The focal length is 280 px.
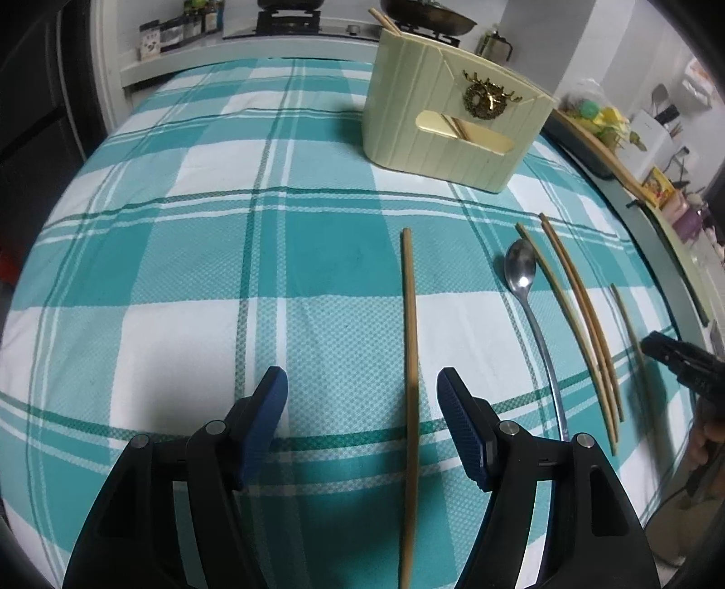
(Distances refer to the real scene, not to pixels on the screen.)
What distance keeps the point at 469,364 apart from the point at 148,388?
0.177m

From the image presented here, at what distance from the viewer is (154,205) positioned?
168mm

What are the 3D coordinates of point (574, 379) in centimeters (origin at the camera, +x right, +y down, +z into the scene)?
(16.1, 5.9, 15.8)

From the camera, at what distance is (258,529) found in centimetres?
8.8

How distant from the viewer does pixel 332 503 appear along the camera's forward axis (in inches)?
4.03

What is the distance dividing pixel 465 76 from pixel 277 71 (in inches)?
15.91

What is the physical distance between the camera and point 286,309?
0.148 meters

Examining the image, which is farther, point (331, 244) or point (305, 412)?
point (331, 244)

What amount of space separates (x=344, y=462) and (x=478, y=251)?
17.1cm

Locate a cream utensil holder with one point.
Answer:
(453,132)

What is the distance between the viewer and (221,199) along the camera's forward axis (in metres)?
0.181

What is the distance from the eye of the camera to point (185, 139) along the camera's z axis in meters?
0.219

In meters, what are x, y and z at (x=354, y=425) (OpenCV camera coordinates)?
(-0.003, 0.059, 0.124)

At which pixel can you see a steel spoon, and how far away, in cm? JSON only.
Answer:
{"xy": [520, 269], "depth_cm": 18.0}

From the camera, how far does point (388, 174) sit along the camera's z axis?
0.757ft

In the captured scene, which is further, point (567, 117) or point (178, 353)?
point (567, 117)

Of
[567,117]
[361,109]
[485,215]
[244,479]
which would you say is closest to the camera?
[244,479]

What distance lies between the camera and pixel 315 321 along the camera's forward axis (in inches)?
5.79

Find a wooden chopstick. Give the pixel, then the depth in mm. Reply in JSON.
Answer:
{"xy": [410, 362], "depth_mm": 144}
